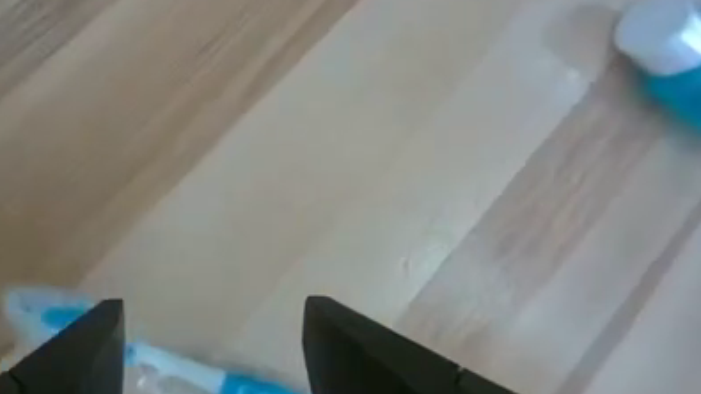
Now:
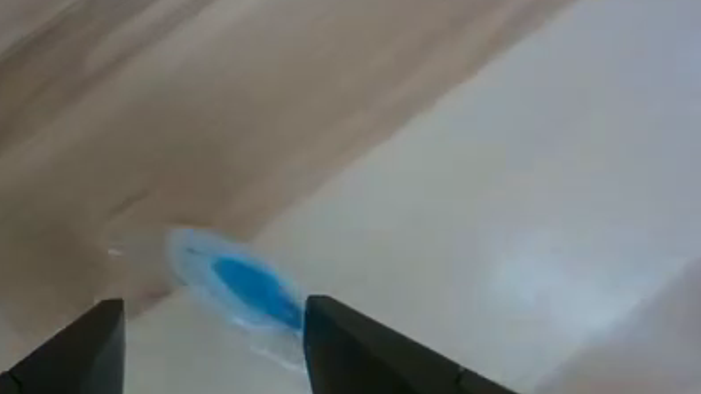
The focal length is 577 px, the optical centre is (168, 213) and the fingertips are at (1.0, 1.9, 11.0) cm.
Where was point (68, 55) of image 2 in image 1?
out of view
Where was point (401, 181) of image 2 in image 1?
[201, 216]
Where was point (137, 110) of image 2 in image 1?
out of view
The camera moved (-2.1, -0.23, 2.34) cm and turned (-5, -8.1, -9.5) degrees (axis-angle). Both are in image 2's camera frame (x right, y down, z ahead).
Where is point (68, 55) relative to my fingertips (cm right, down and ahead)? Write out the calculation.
Match in image 1: out of view, so can't triangulate
Estimated depth ≈ 10.3 cm
Right of the camera = (x - centre x) * depth / focal length = (68 - 168) * 10.3 / 577 = -1.8 cm
Down from the camera = (y - centre y) * depth / focal length = (55 - 213) * 10.3 / 577 = -2.8 cm
Offset = (right, down, depth) - fingertips = (-1.8, -2.8, 10.3) - (1.0, 1.9, 11.0) = (-2.8, -4.7, -0.7) cm
Between the fingers? no
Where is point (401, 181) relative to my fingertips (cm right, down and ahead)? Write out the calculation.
Match in image 1: (201, 216)
Lens distortion: small
Corrected for the turn = (201, 216) rotated by (5, 8.1, 9.5) degrees = (287, 178)
Parallax in x = 287 - 401 = -114 px
Pixels from centre = 287 - 168 = 119 px
Depth = (focal length * move right - pixels from centre * move ahead) / parallax = (577 * (-2.1) - 119 * 2.34) / (-114) = (-1211.7 - 278.46) / (-114) = -1490.16 / (-114) = 13.1 cm
Right of the camera = (x - centre x) * depth / focal length = (401 - 168) * 13.1 / 577 = 5.3 cm
Down from the camera = (y - centre y) * depth / focal length = (181 - 213) * 13.1 / 577 = -0.7 cm
Offset = (right, down, depth) - fingertips = (5.3, -0.7, 13.1) - (1.0, 1.9, 11.0) = (4.3, -2.6, 2.1) cm
Between the fingers? no
